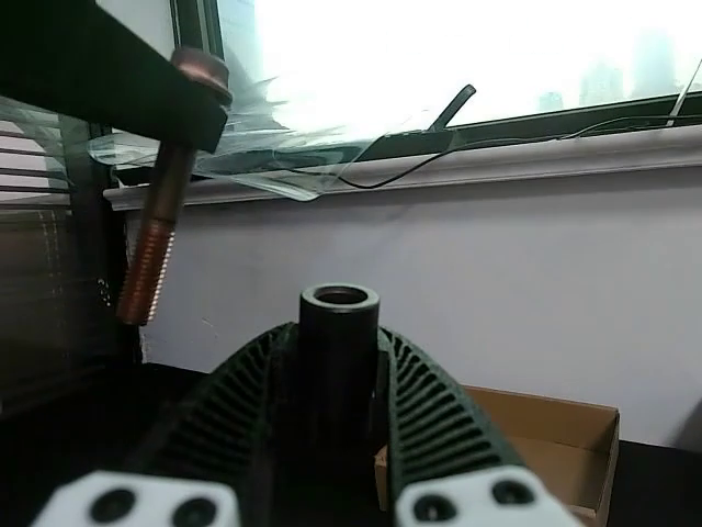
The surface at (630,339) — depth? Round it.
44 cm.
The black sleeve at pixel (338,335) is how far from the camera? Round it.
12 cm.
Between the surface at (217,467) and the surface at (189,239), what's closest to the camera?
The surface at (217,467).
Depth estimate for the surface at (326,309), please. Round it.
12 cm.
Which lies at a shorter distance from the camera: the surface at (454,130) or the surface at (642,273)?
The surface at (642,273).
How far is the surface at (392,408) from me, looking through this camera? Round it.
10 cm.
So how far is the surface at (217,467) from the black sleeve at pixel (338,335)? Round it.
4 cm.
